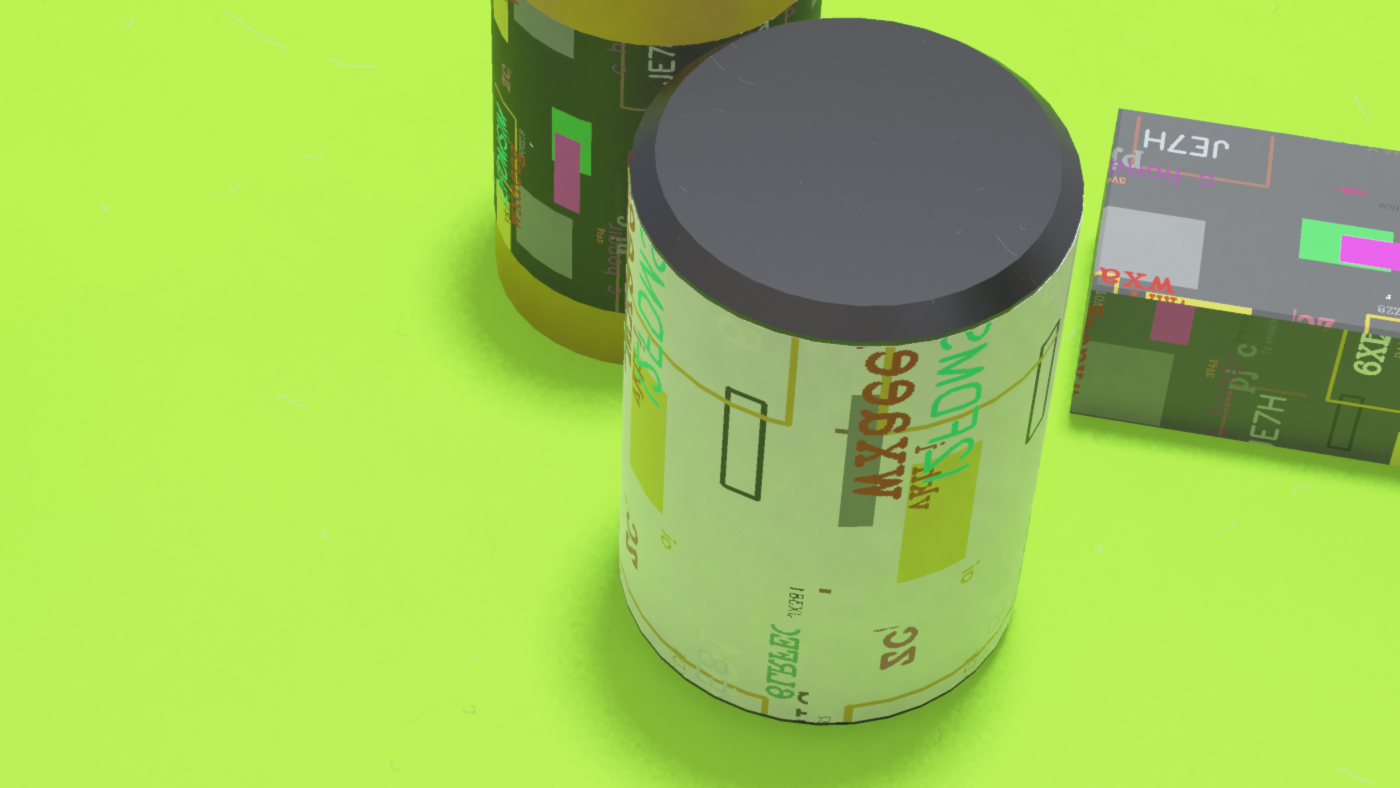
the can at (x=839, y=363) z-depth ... 52 centimeters
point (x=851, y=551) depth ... 56 centimeters
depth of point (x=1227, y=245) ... 63 centimeters
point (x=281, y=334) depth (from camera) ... 66 centimeters
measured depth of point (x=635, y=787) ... 59 centimeters
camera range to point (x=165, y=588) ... 62 centimeters
